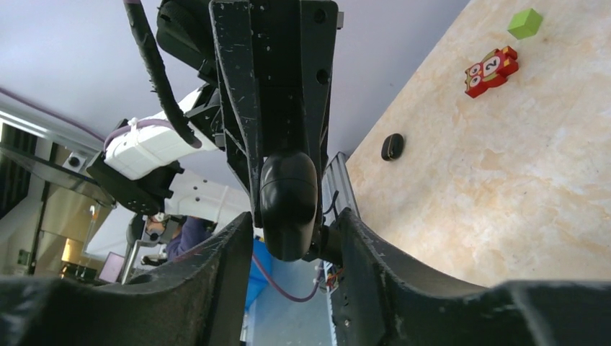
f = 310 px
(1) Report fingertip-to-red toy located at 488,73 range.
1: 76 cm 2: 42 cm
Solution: 2
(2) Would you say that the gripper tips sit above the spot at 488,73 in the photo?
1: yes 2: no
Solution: 2
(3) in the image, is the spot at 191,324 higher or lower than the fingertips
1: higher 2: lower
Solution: 2
